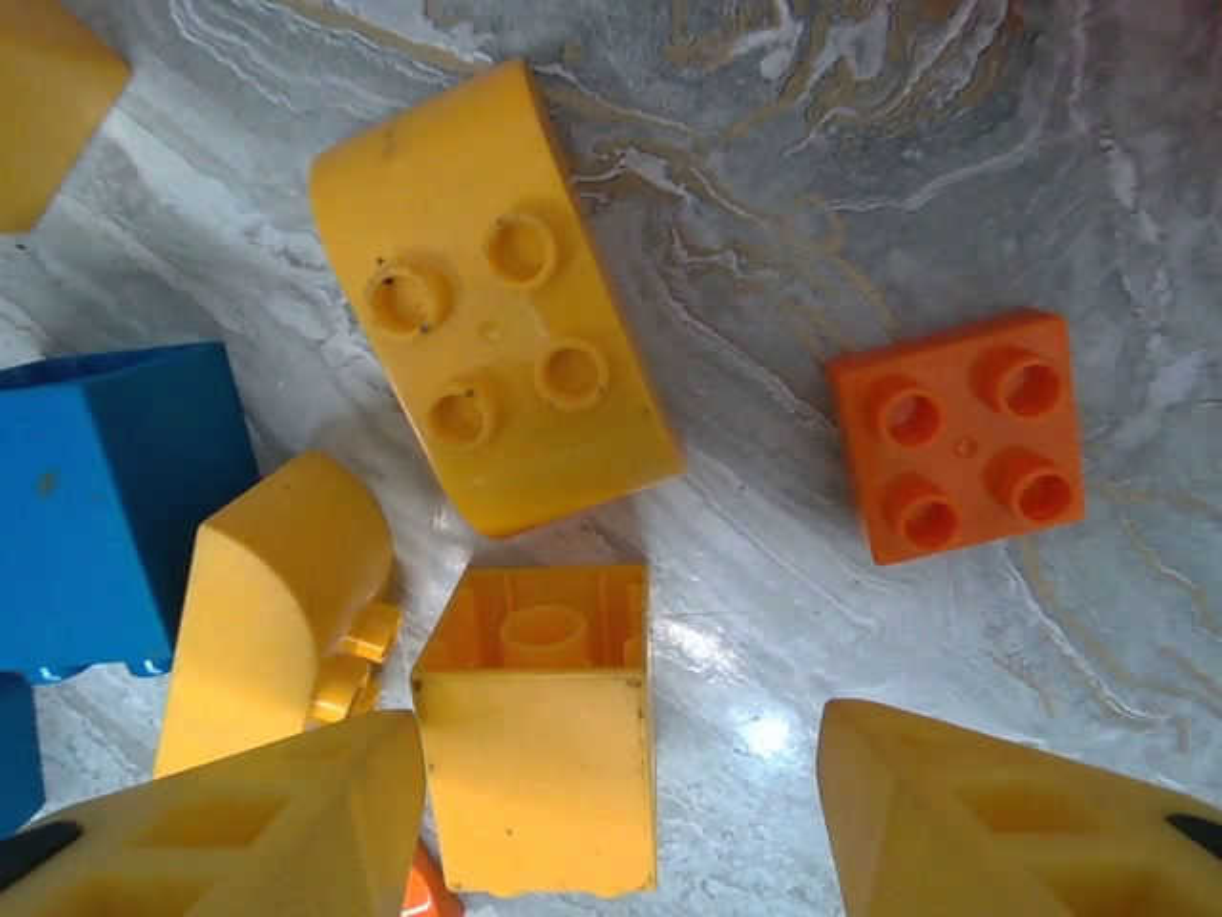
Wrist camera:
If this image were projected onto a see-through screen, is the orange square on the right or left for viewers behind the screen?
left
Between the claim that the yellow sloped brick seen at (x=487, y=392) is further left than the orange square and the claim that the orange square is further left than the yellow sloped brick seen at (x=487, y=392), which is mistaken, the second claim or the first claim?
the second claim
Suppose a light puff of air blows the yellow sloped brick seen at (x=487, y=392) slightly toward the camera's left. Do the yellow sloped brick seen at (x=487, y=392) and the blue brick seen at (x=96, y=505) end up closer together or further apart?
closer together
